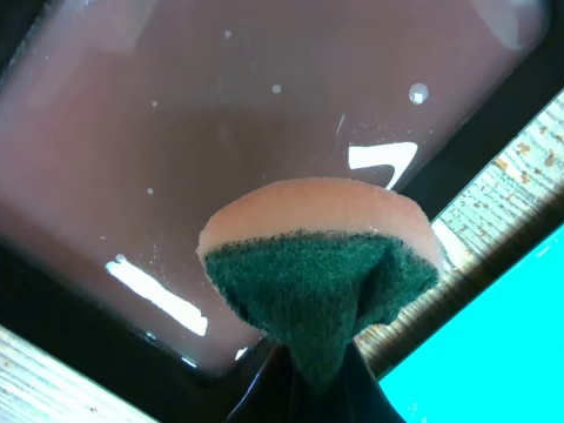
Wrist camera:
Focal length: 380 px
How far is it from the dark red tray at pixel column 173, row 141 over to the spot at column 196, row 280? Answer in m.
approximately 0.073m
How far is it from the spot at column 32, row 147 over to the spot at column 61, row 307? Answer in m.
approximately 0.080m
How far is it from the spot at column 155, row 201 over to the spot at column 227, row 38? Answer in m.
approximately 0.085m
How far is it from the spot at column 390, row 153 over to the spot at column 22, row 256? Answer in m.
approximately 0.194m
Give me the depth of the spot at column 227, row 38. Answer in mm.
approximately 173mm
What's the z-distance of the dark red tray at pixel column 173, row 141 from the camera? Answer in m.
approximately 0.187m
